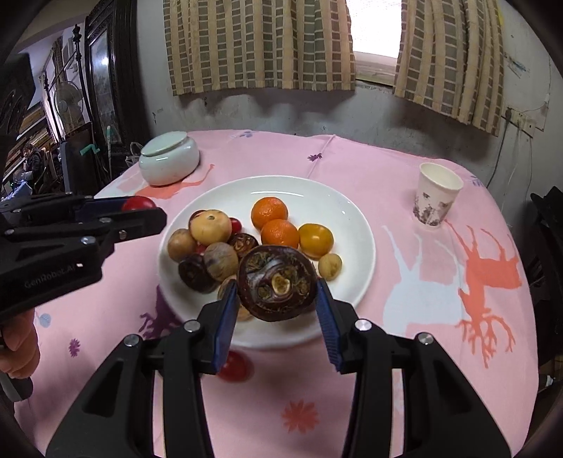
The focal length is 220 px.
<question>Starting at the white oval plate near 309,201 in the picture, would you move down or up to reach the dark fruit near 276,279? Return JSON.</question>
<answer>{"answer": "down"}</answer>
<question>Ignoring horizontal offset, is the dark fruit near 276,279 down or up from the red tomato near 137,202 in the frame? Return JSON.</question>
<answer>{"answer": "down"}</answer>
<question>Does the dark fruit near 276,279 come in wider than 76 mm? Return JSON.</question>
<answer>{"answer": false}</answer>
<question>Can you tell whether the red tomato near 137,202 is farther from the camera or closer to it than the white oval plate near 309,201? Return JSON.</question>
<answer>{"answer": "closer"}</answer>
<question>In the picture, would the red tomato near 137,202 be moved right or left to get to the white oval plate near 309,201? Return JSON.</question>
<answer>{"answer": "right"}</answer>
